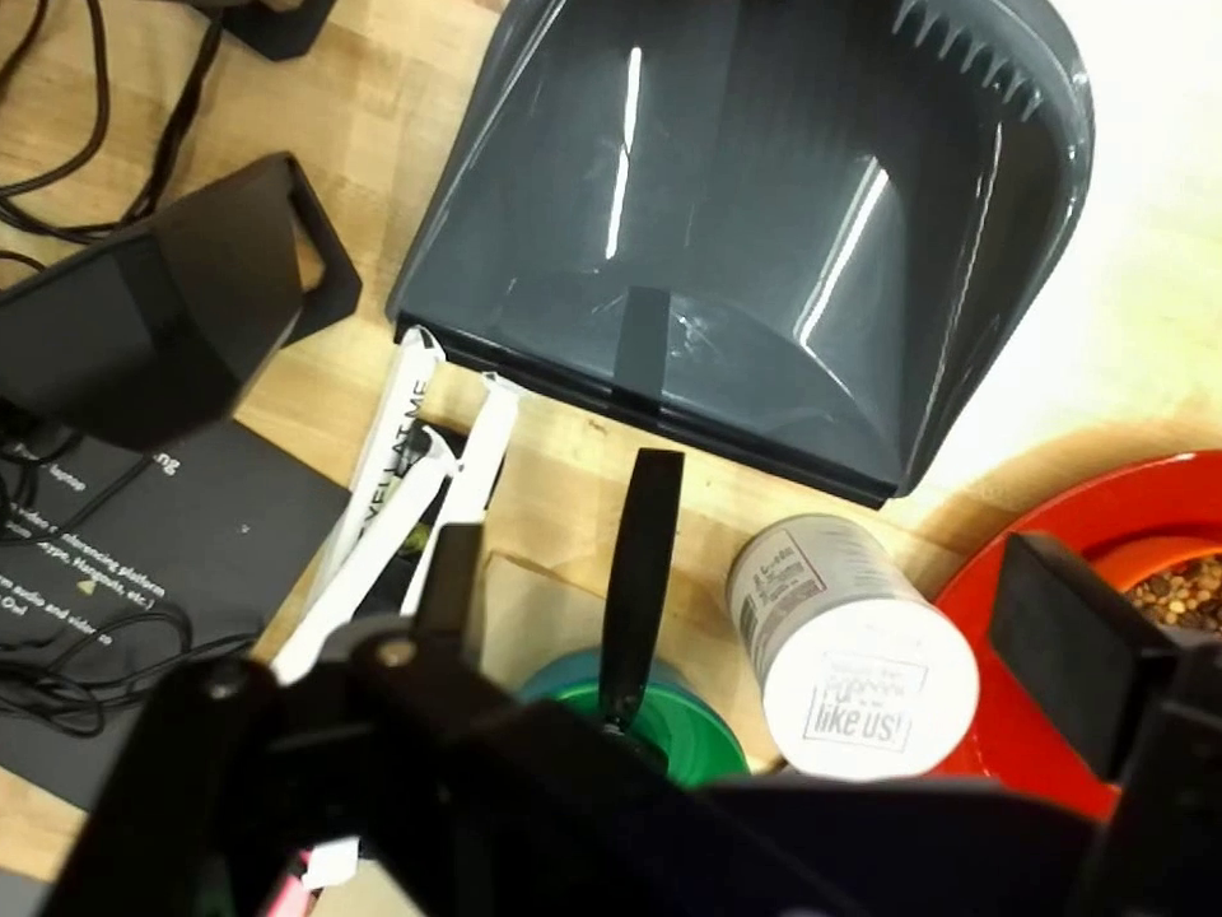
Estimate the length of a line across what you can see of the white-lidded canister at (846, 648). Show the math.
True size ≈ 7.1 cm
Edges: (755, 679), (945, 615)
Apparent size = √((945 - 755)² + (679 - 615)²) = 200 px
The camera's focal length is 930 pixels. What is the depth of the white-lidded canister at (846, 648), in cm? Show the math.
Depth = focal length · true size / apparent size = 930 · 7.1 / 200 = 33.0 cm
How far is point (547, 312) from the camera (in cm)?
38.0
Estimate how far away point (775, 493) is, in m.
0.413
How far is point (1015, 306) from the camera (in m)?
0.334
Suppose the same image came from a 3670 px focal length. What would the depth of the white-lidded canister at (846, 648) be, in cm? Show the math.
Depth = focal length · true size / apparent size = 3670 · 7.1 / 200 = 130.3 cm
